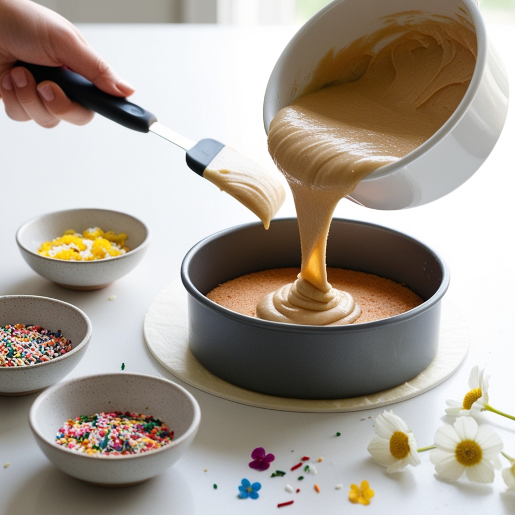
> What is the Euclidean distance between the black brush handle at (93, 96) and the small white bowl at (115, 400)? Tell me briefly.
Somewhere around 11.3 inches.
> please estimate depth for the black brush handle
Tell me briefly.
36.2 inches.
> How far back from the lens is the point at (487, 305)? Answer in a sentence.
I'd say 36.4 inches.
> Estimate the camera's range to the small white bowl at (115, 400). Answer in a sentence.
The camera is 29.2 inches from the small white bowl at (115, 400).
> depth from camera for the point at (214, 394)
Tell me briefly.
Estimated at 31.4 inches.
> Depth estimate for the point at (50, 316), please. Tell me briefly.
Looks like 32.3 inches.
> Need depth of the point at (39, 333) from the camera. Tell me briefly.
About 32.1 inches from the camera.
